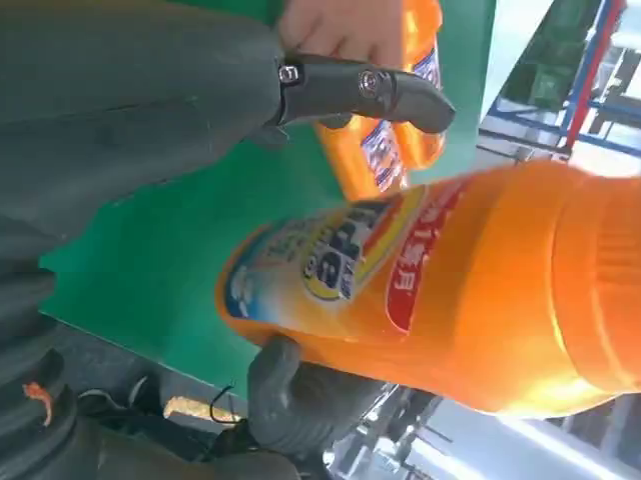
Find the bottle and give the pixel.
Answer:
[507, 281]

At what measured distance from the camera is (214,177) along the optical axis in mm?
359

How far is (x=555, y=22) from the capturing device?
2128 millimetres

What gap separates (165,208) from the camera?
329 millimetres

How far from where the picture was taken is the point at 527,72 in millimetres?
2343

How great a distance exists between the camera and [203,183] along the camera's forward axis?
351mm

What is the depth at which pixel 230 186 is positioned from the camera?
379mm

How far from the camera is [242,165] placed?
382 millimetres
